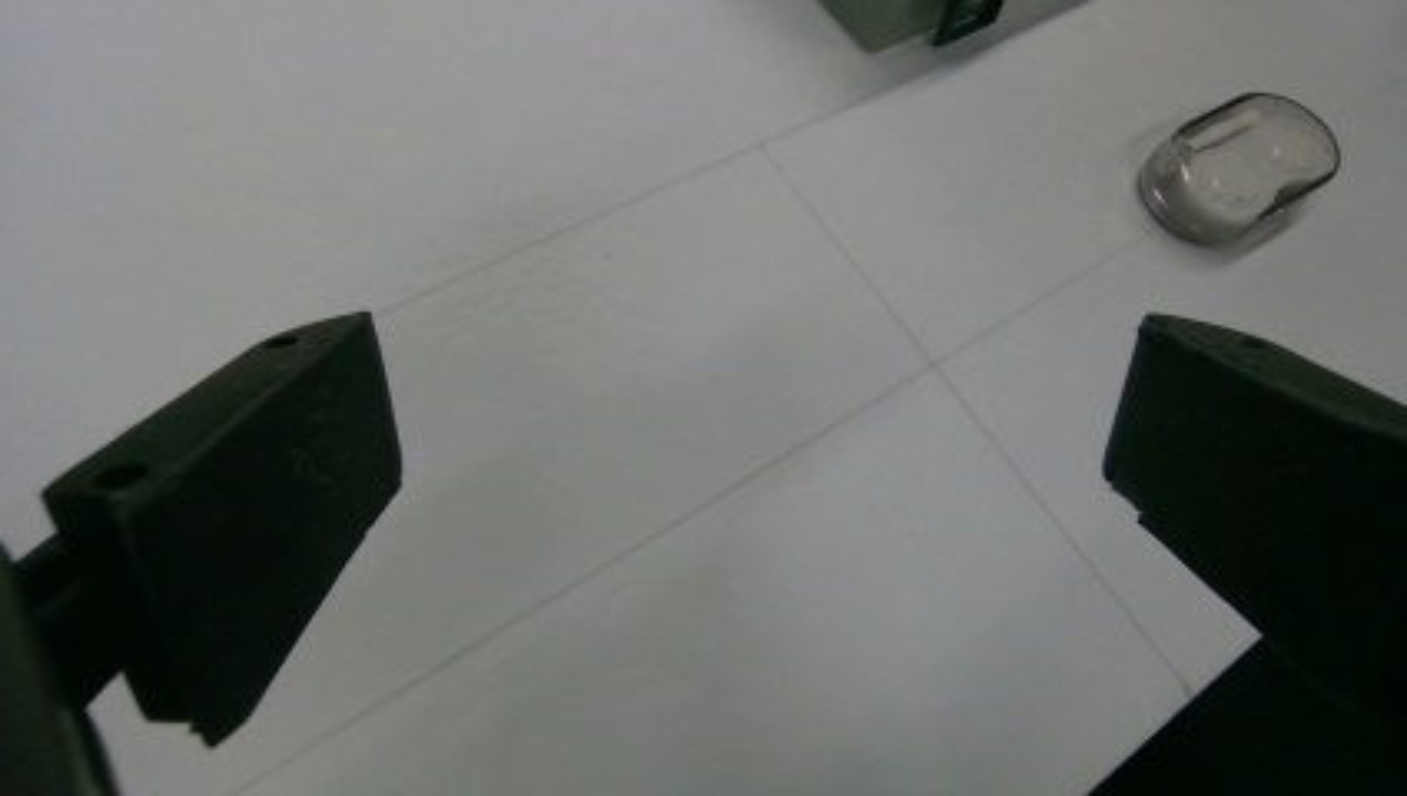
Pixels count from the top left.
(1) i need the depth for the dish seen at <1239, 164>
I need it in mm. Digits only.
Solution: 232
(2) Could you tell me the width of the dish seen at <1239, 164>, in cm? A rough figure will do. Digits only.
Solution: 4
